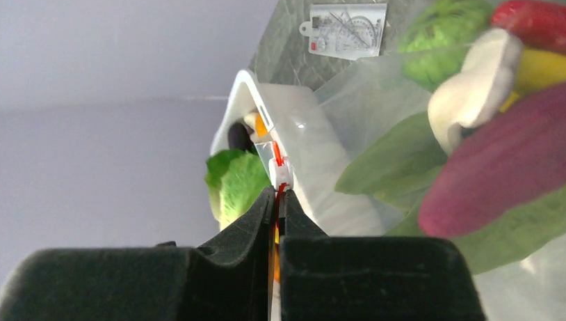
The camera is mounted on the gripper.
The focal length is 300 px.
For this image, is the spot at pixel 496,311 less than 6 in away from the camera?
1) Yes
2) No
2
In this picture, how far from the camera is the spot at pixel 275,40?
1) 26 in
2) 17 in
1
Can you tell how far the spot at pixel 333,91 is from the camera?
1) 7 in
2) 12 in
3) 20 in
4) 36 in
3
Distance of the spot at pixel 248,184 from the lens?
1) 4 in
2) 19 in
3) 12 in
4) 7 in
2
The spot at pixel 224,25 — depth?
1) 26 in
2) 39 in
1
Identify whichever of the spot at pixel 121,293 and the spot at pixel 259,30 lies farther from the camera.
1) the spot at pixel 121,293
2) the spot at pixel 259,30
2
